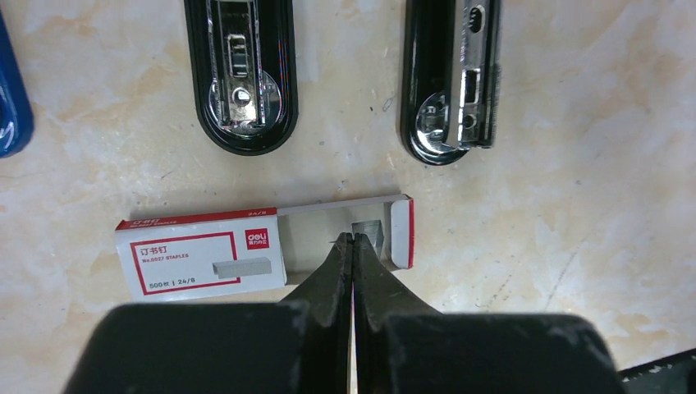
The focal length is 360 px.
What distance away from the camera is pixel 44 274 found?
0.533 ft

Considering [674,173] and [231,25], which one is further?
[674,173]

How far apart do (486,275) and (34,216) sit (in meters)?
0.226

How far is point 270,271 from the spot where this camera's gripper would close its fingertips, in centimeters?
4.6

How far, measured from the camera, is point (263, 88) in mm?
139

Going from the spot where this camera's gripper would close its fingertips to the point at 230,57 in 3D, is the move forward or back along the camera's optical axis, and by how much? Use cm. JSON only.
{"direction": "back", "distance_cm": 3.0}

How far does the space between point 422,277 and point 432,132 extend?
0.273ft

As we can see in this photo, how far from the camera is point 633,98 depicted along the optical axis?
0.600 ft

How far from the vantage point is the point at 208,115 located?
0.143 meters

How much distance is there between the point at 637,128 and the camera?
18.9 cm

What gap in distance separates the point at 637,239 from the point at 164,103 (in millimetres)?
270

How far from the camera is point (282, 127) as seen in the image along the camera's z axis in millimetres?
151

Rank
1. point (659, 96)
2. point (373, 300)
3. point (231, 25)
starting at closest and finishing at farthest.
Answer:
point (373, 300)
point (231, 25)
point (659, 96)

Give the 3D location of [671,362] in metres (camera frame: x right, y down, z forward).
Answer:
(0.234, 0.121, 0.258)

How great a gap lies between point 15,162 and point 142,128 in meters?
0.053

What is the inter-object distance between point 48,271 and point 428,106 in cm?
18.9

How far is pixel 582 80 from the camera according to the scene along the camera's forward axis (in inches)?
6.89

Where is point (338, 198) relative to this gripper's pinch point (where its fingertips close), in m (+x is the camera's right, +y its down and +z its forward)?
(-0.007, -0.019, 0.025)

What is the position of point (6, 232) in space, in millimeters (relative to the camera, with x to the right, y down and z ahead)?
(-152, 16, 154)

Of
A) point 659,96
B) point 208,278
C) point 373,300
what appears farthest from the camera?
point 659,96

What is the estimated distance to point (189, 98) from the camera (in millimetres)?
149

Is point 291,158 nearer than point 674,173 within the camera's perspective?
Yes

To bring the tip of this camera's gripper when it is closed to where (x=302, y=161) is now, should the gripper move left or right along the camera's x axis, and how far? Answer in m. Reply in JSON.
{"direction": "left", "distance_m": 0.024}

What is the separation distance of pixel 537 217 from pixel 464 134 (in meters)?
0.090

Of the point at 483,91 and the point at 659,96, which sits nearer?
the point at 483,91

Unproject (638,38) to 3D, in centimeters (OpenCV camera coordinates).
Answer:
(14.0, -7.8, 17.3)

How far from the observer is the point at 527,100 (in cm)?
17.4
